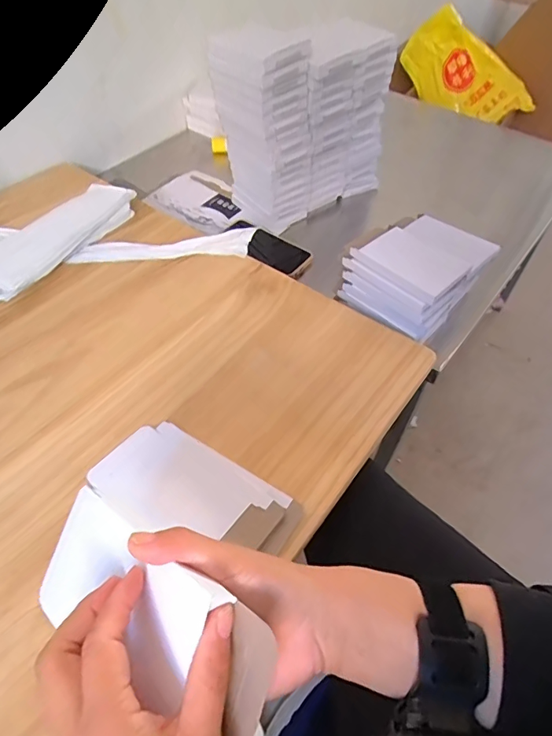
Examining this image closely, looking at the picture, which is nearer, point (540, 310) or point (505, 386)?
point (505, 386)

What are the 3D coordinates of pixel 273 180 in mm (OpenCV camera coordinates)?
(-5, -313, 762)

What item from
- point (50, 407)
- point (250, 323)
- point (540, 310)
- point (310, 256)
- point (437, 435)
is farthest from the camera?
point (540, 310)

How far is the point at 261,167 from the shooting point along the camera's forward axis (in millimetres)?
760

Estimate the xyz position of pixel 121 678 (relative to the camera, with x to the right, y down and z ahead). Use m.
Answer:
(-0.070, 0.140, 0.206)

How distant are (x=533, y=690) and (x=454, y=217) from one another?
97.3 centimetres

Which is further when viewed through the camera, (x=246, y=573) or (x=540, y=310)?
(x=540, y=310)

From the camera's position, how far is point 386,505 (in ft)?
1.727

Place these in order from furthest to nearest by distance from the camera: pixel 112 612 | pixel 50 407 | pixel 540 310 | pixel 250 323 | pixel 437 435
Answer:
pixel 540 310 → pixel 437 435 → pixel 250 323 → pixel 50 407 → pixel 112 612

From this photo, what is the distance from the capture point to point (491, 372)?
1240mm

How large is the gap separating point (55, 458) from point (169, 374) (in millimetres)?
156

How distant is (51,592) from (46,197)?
0.740 m

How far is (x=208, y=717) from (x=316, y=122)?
773 mm

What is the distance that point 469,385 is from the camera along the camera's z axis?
1.204m

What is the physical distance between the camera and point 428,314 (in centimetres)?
60.4

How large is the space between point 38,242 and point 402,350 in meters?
0.545

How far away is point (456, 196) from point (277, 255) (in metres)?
0.421

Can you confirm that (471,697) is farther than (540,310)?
No

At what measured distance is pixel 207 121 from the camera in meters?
1.076

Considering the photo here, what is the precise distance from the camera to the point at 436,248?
63.0 cm

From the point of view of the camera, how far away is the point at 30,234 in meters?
0.682

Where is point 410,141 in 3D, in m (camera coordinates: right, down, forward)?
(0.322, -0.543, 1.098)

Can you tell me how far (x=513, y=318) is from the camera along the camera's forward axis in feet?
4.450
